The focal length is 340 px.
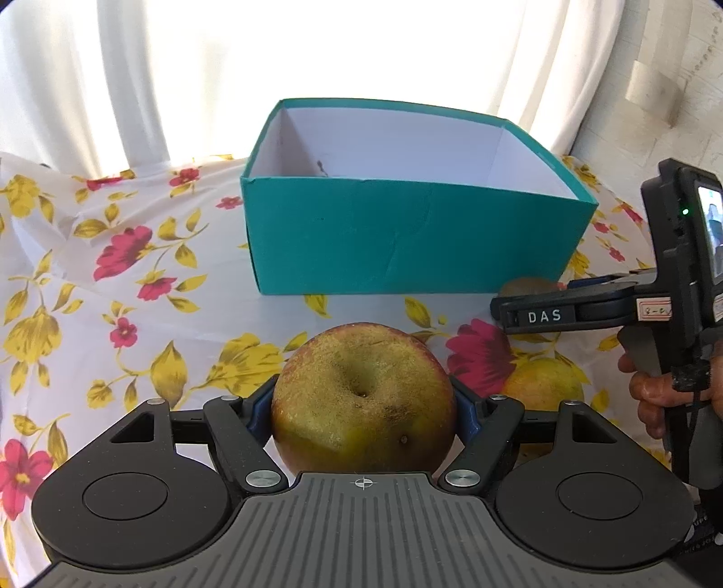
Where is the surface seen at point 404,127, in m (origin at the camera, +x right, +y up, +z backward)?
(0.051, 0.205, -0.367)

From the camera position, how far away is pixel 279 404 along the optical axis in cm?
10.5

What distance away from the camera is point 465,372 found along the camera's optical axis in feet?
0.786

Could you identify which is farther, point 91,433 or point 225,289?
point 225,289

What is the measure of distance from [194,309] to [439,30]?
0.476 metres

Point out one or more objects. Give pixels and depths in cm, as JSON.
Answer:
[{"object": "flowery cloth", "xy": [136, 280], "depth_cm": 27.4}, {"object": "kiwi", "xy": [524, 286], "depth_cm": 26.3}, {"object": "apple", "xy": [364, 398], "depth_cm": 10.1}, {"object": "yellow fruit", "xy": [542, 384], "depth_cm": 18.1}]

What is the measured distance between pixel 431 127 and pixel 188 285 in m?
0.324

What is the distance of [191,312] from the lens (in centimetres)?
25.7

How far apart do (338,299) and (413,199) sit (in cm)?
10.6

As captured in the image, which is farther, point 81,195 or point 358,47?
point 358,47

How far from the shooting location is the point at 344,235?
23.5cm

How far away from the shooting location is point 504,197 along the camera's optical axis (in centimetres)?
21.8

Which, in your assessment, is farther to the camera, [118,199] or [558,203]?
[118,199]

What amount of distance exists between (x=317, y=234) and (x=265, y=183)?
5.3 centimetres

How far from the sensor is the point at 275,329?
0.835 ft

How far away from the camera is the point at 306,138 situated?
370 mm

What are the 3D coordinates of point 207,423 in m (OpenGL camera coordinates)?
(-0.044, -0.036, -0.085)

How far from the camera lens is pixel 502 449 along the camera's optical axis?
70 millimetres
